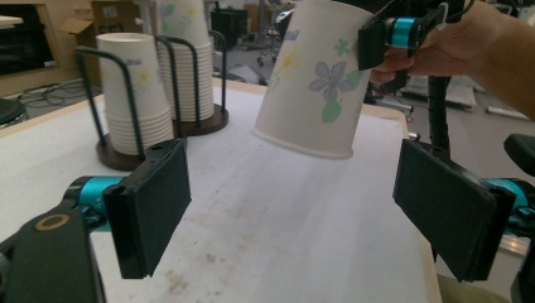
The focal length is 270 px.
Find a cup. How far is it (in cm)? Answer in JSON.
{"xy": [307, 119], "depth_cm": 15.0}
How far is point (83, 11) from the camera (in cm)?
245.8
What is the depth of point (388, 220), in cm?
26.9
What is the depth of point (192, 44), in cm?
33.7
